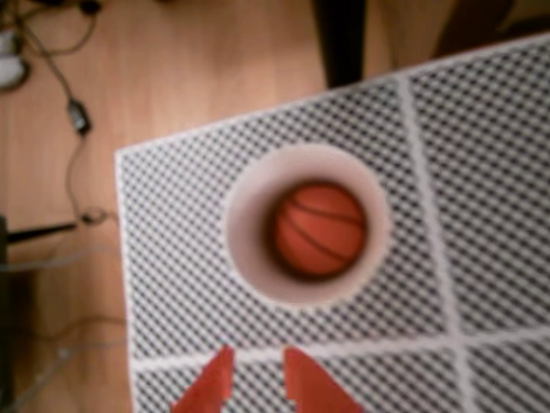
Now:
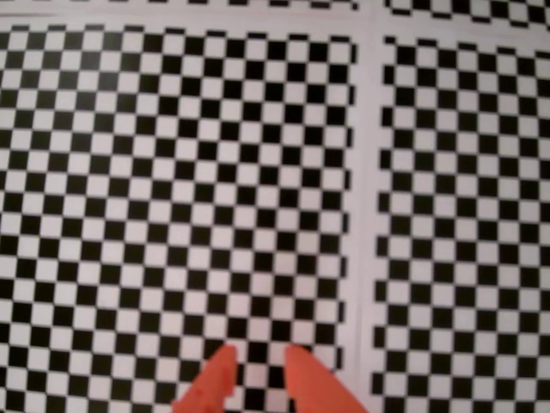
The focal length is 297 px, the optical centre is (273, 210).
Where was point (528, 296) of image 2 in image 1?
out of view
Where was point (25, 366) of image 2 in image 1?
out of view
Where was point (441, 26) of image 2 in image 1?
[492, 333]
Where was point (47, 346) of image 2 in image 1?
out of view
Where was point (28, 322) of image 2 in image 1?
out of view
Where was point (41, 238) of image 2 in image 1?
out of view
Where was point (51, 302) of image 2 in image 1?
out of view
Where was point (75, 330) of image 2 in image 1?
out of view
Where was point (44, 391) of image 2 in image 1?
out of view
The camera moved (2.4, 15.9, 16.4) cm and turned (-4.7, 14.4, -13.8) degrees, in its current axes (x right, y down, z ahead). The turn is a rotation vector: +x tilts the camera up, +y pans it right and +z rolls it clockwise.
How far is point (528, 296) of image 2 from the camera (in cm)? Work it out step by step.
In image 1: out of view, so can't triangulate
Depth by eye ≈ 9.0 cm
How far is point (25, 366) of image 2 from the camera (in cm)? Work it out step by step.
In image 1: out of view, so can't triangulate
Depth by eye ≈ 8.7 cm
